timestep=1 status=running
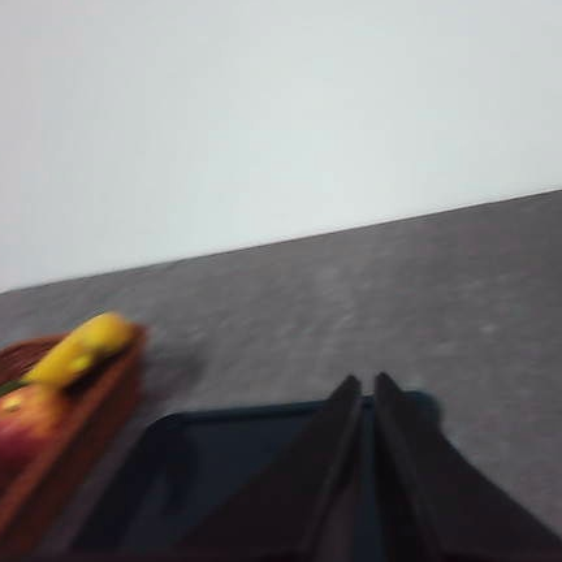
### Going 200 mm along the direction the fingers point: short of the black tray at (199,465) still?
Yes

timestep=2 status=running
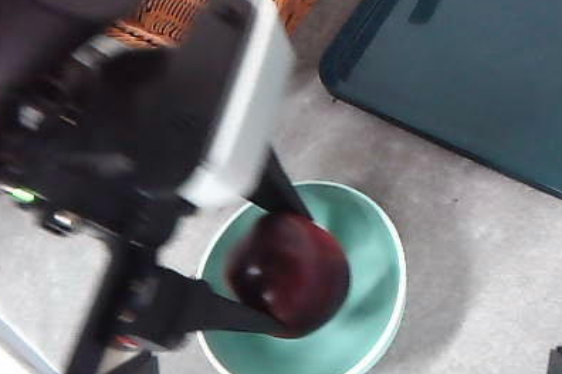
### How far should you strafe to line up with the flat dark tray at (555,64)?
127 mm to the right

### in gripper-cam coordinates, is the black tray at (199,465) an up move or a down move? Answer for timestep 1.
Down

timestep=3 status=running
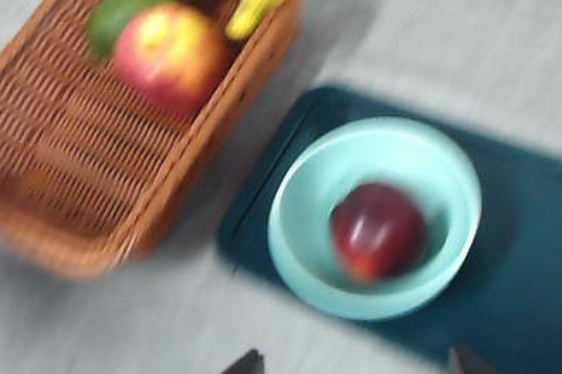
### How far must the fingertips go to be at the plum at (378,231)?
239 mm

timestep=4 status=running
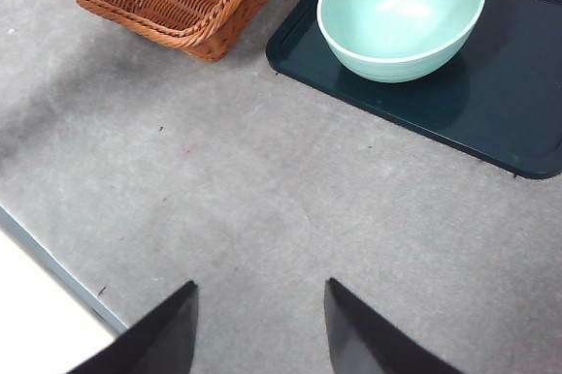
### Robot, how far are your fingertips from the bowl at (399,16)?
338 mm

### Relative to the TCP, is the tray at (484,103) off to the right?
Yes

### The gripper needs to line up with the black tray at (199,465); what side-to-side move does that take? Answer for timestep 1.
133 mm to the left

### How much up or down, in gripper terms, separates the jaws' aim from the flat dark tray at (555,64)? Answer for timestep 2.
15 mm up

